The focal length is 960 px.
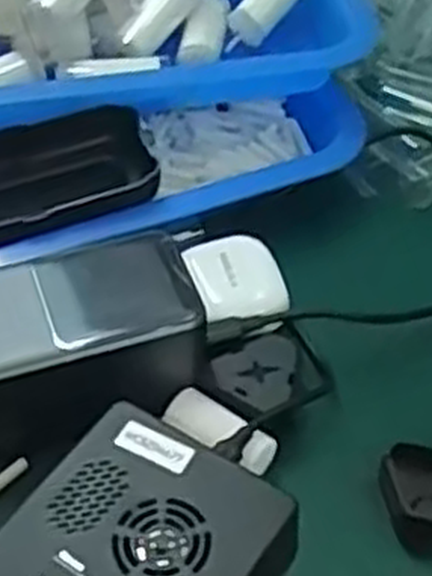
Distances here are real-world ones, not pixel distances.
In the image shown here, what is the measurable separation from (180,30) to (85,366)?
0.671ft

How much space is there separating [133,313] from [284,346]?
64mm

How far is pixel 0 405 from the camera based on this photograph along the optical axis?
0.342 m

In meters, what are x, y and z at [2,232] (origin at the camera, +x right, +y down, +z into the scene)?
(-0.088, -0.023, 0.398)

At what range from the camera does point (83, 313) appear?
34.8 centimetres

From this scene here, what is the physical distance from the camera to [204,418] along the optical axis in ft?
1.168

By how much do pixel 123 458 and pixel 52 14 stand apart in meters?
0.231

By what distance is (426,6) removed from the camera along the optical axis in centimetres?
53.3

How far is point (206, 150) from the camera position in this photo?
1.530ft

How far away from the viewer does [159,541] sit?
0.950 ft

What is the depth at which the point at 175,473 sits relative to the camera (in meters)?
0.306

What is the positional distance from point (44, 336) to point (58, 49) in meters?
0.179

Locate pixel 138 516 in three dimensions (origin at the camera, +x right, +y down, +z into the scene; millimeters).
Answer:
(-24, 71, 294)

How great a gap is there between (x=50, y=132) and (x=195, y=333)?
5.34 inches

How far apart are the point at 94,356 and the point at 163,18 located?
0.201 metres

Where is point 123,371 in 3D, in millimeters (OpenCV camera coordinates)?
(-34, 31, 352)

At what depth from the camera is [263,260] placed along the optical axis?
1.330ft

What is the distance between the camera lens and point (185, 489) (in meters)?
0.302
